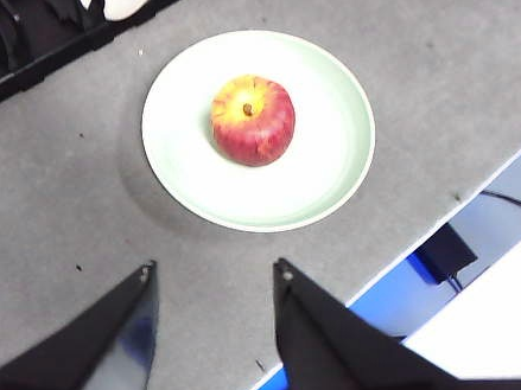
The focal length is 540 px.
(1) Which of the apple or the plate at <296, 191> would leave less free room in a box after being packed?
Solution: The plate.
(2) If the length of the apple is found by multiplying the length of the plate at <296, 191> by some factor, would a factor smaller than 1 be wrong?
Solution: No.
